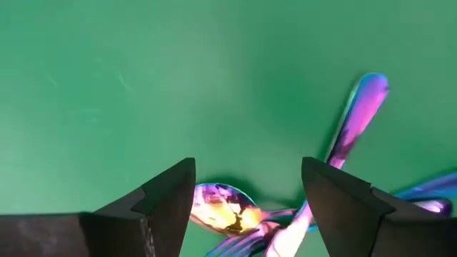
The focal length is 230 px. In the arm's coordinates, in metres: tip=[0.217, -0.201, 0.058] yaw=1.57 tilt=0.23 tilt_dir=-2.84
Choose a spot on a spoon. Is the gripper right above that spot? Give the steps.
Spoon: at (223, 207)
Where the gripper would land: (250, 143)
Gap right in the picture ≈ -0.021 m
Gap up in the picture ≈ -0.049 m
Picture right, in the arm's axes = (cos(yaw), sin(yaw)) = (cos(1.57), sin(1.57)) = (0.001, 1.000)
Picture up, in the arm's axes = (-sin(yaw), cos(yaw)) = (-1.000, 0.001)
Move = gap right * picture right + gap up * picture up = -0.021 * (0.001, 1.000) + (-0.049) * (-1.000, 0.001) = (0.049, -0.021) m
Goal = tip + move = (0.217, -0.201) + (0.049, -0.021) = (0.266, -0.222) m
Distance to move = sqrt(0.049^2 + (-0.021)^2) = 0.053 m
Lined up (within 0.02 m)? 0.053 >= 0.02, so no
